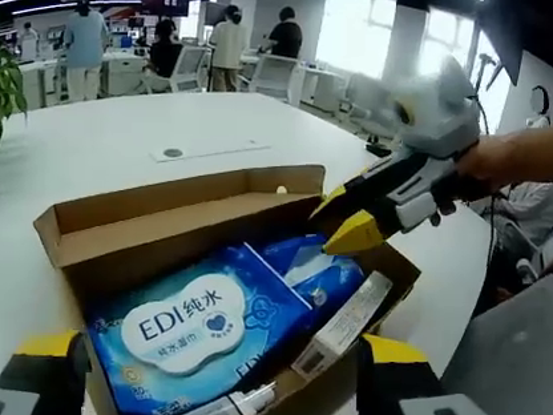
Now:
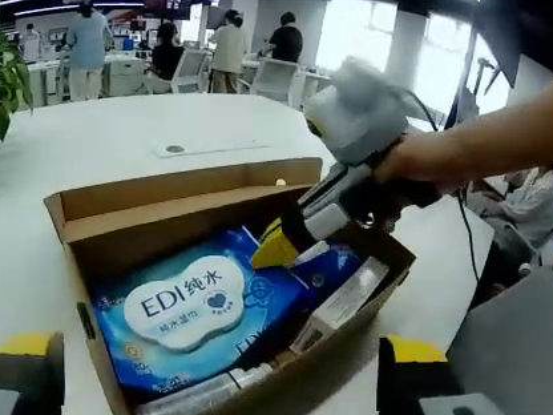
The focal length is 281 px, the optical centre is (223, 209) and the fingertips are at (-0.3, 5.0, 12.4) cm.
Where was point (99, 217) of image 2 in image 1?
[96, 230]
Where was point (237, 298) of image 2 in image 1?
[237, 320]
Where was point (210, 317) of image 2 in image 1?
[210, 340]
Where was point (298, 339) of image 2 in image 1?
[299, 359]
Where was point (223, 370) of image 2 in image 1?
[223, 394]
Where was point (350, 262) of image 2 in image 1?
[353, 278]
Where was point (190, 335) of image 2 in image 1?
[189, 359]
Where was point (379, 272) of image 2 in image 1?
[382, 288]
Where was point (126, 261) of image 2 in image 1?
[124, 280]
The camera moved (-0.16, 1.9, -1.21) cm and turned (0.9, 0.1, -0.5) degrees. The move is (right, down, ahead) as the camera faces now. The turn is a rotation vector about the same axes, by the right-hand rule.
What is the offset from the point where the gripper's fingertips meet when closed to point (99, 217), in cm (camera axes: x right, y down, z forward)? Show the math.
Same point in image 1: (96, 230)
Lens distortion: too large to triangulate
Estimated depth: about 32.5 cm
Right of the camera: about -15.5 cm
Down from the camera: about 1.0 cm
Offset = (right, down, depth) - fingertips = (-15.5, 1.0, 32.5) - (-0.3, 5.0, 12.4) = (-15.2, -4.0, 20.1) cm
Between the fingers? no
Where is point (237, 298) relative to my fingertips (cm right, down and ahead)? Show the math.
Same point in image 1: (237, 320)
Lens distortion: too large to triangulate
Estimated depth: about 22.9 cm
Right of the camera: about 1.1 cm
Down from the camera: about 7.6 cm
Offset = (right, down, depth) - fingertips = (1.1, 7.6, 22.9) - (-0.3, 5.0, 12.4) = (1.4, 2.6, 10.5) cm
Between the fingers? no
